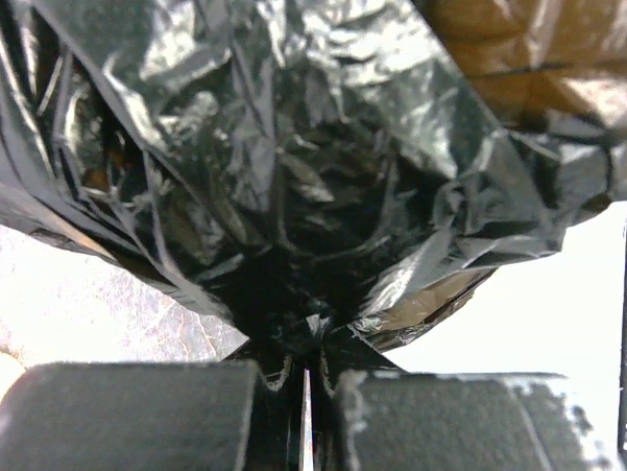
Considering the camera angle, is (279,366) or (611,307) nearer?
(279,366)

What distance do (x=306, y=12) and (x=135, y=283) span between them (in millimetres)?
286

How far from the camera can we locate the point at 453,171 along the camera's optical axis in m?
0.071

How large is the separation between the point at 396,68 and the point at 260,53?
0.022 m

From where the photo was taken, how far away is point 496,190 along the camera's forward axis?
0.075 m

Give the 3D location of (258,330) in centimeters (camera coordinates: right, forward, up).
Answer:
(-1.2, 9.0, -2.1)

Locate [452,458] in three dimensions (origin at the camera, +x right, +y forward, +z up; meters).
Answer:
(0.010, 0.029, -0.016)

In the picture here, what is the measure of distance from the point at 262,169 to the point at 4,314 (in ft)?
1.153

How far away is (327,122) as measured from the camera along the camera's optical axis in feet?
0.219

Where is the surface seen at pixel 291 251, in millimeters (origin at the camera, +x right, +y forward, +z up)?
(-4, 76, -3)

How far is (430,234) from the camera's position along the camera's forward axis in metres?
0.078

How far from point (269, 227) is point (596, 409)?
28.2 centimetres

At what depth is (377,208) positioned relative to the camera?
0.241 feet

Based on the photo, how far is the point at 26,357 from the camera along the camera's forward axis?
31.2 cm

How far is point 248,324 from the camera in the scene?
0.292 feet

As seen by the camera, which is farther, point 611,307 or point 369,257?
point 611,307

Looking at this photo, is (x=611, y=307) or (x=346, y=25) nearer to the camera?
(x=346, y=25)

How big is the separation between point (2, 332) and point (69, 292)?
64 mm

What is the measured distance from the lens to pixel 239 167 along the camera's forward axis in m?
0.070

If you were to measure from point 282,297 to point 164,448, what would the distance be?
5.5 cm

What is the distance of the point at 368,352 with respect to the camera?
0.085m
